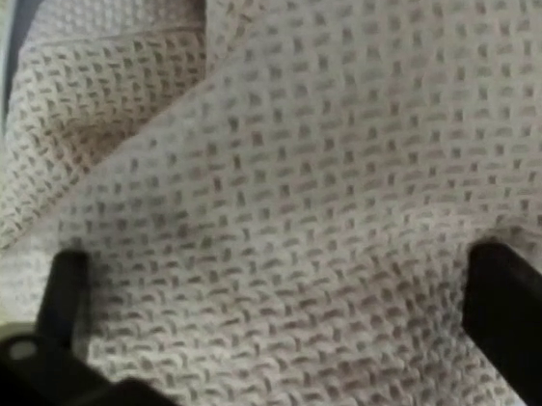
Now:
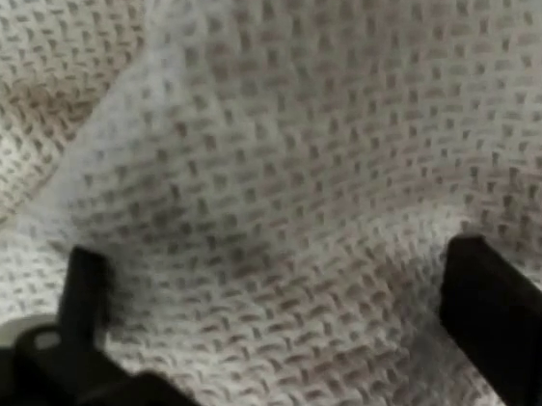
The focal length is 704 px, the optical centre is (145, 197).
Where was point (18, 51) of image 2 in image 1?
[76, 95]
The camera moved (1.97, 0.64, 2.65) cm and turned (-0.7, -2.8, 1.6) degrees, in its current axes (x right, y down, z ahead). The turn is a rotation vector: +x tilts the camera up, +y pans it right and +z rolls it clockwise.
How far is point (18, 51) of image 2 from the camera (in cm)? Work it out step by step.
In image 1: (76, 95)
Lens distortion: small
Without the rotation = (76, 95) rotated by (0.7, 2.8, -1.6) degrees = (108, 88)
Parallax in x = 108 - 18 = 90 px
Pixels from centre = 108 - 145 = -37 px
Depth = (focal length · move right - pixels from centre · move ahead) / parallax = (704 · 1.97 - (-37) · 2.65) / 90 = (1386.88 - (-98.05)) / 90 = 1484.93 / 90 = 16.5 cm
